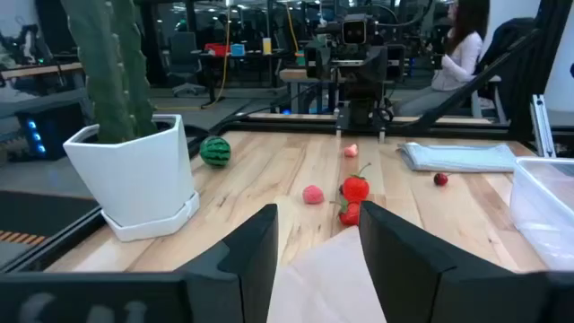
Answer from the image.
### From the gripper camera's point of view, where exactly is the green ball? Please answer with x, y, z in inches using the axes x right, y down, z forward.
(-5.9, -1.2, 22.5)

